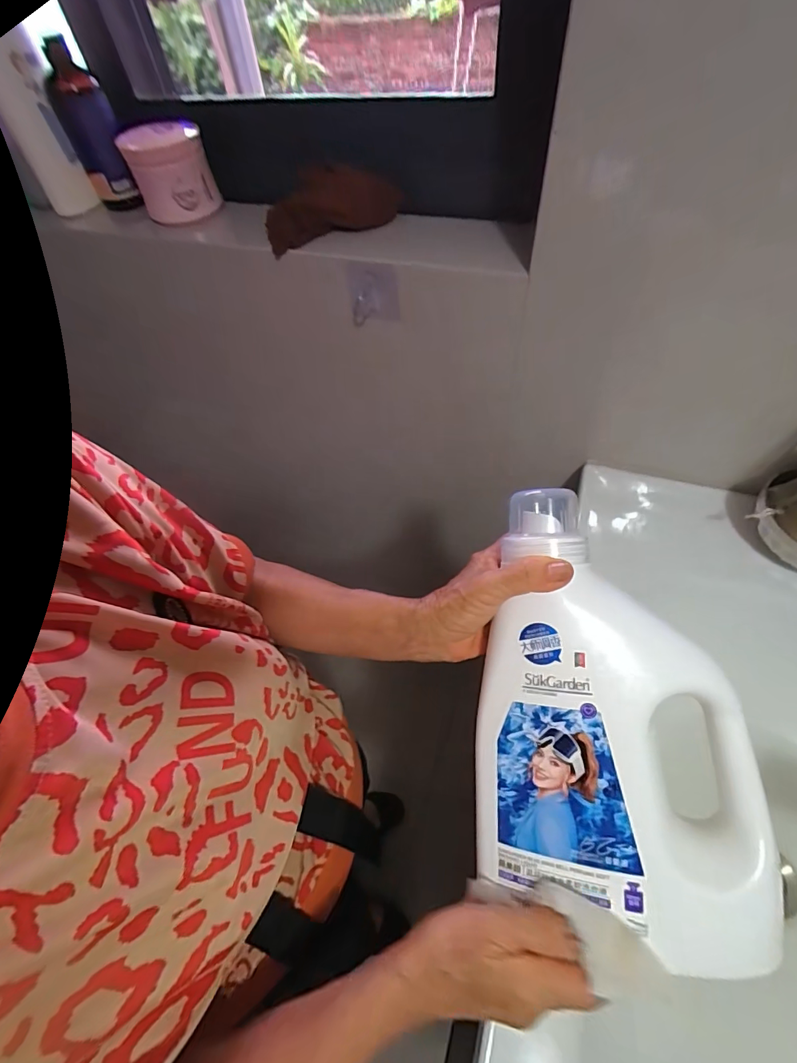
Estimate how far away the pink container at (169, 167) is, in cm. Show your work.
Edges: (151, 122), (187, 225)
Physical span ≈ 14.3 cm
Apparent span = sqrt((187 - 151)^2 + (225 - 122)^2) = 109 px
Focal length ≈ 440 px
Distance from the camera = focal length * physical span / apparent span = 440 * 14.3 / 109 = 57.7 cm
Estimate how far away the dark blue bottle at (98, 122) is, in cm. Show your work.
Edges: (46, 37), (132, 208)
Physical span ≈ 25.4 cm
Apparent span = sqrt((132 - 46)^2 + (208 - 37)^2) = 191 px
Distance from the camera = focal length * physical span / apparent span = 440 * 25.4 / 191 = 58.5 cm
